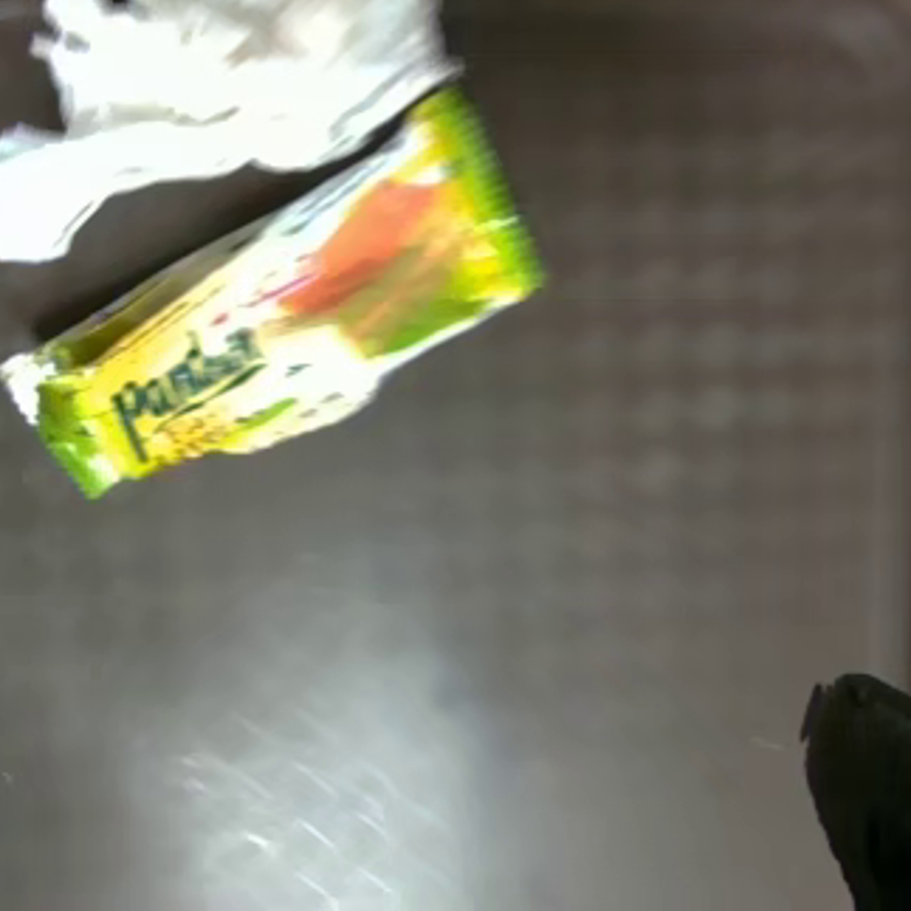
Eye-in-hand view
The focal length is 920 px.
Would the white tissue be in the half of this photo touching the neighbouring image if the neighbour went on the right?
no
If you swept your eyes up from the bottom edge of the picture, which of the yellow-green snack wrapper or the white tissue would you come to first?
the yellow-green snack wrapper
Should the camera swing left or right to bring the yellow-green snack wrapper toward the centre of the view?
left
